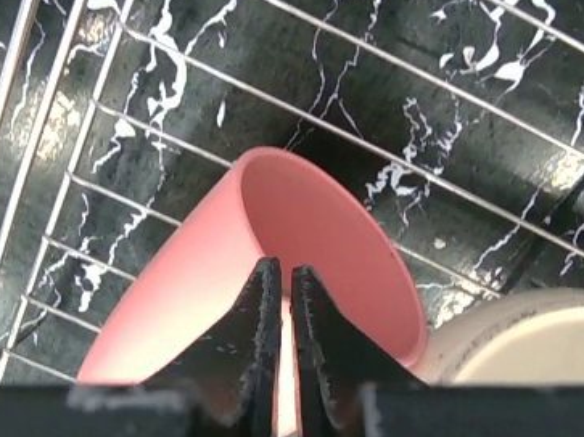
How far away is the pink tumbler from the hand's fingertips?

roughly 3.5cm

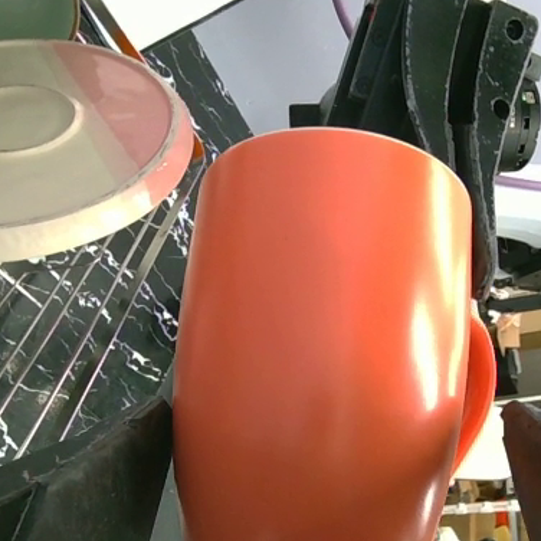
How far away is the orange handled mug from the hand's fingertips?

roughly 3.1cm

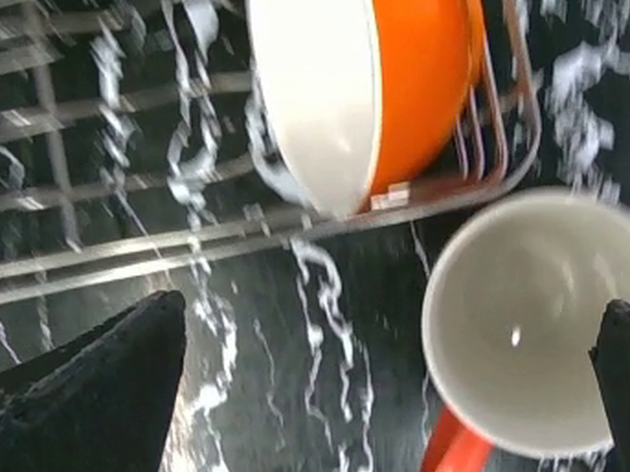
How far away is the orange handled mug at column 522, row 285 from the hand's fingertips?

roughly 18.6cm

